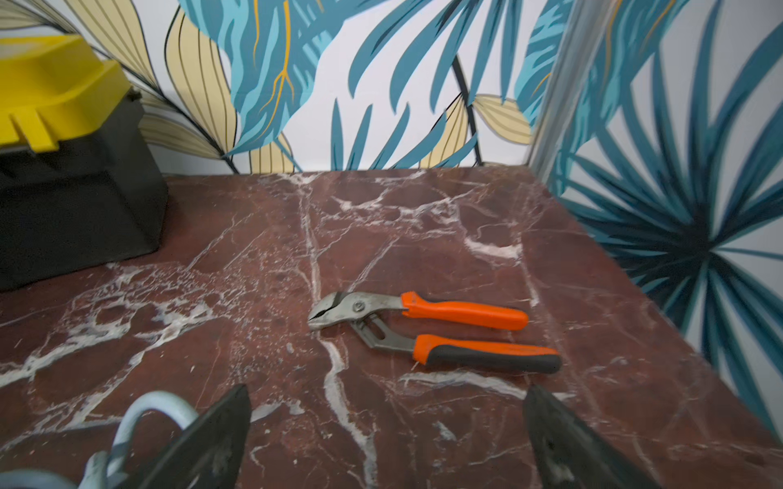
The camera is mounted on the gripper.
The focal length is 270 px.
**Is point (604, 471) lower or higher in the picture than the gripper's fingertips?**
Lower

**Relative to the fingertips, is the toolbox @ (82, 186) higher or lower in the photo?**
Higher

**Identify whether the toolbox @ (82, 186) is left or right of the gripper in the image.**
Left

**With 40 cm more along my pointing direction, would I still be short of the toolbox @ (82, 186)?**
Nope

